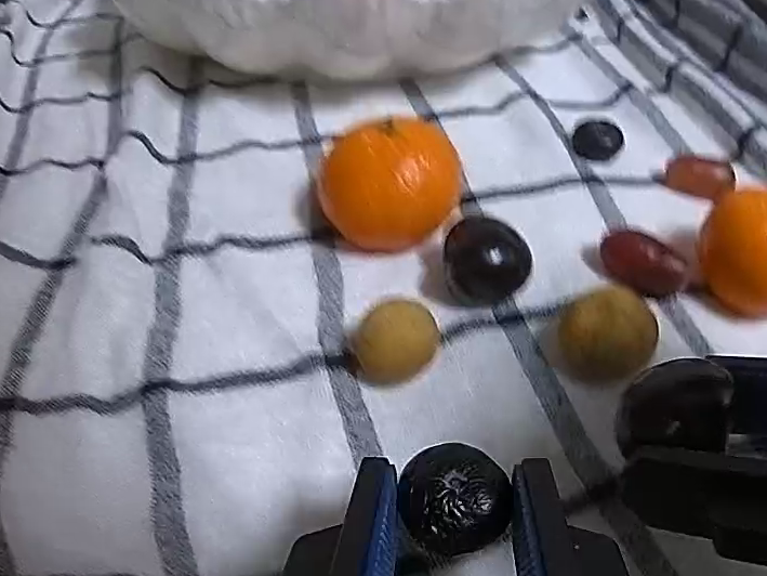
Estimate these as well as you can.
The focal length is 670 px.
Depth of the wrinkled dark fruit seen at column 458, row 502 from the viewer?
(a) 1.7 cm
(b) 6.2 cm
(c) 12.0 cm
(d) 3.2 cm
(c) 12.0 cm
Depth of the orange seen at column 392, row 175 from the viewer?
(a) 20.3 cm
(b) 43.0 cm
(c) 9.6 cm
(a) 20.3 cm
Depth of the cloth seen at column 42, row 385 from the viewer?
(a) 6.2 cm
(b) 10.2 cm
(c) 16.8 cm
(c) 16.8 cm
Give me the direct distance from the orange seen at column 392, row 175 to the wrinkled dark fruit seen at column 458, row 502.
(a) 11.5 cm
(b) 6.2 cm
(a) 11.5 cm
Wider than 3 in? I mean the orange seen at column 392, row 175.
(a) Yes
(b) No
(b) No
